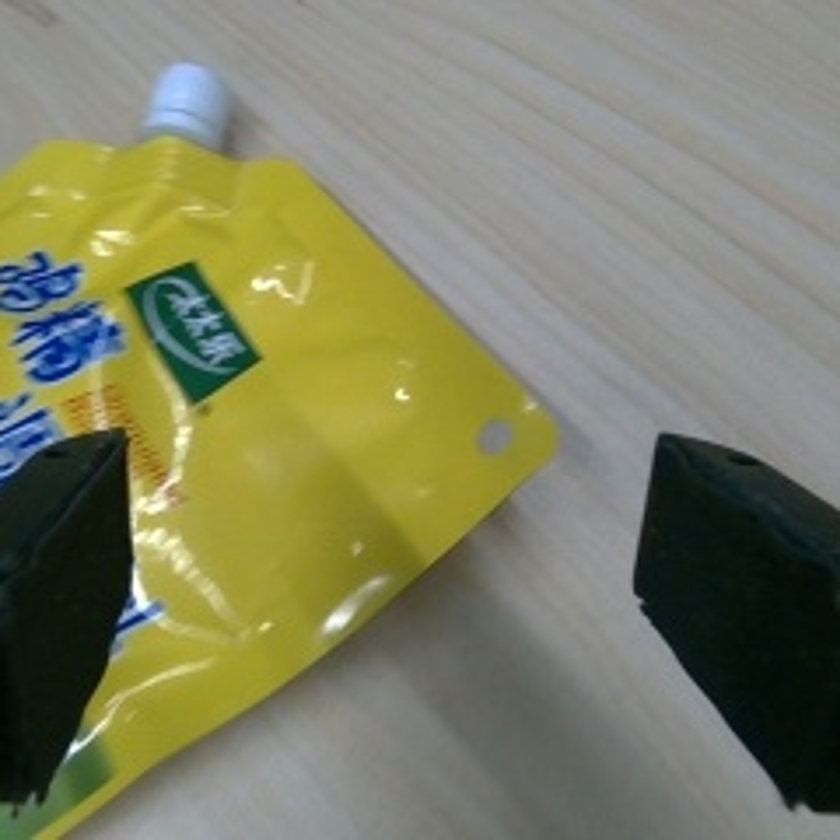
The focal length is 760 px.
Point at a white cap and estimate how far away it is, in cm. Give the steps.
Position in the image: (190, 96)
Edges: (150, 98), (230, 110)
Size in the image = sqrt((230 - 150)**2 + (110 - 98)**2) = 81 px
Physical size ~ 2.2 cm
Depth = focal length * physical size / size in the image = 760 * 2.2 / 81 = 20.6 cm
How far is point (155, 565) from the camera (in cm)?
15.6
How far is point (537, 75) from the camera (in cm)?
21.4
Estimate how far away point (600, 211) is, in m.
0.194
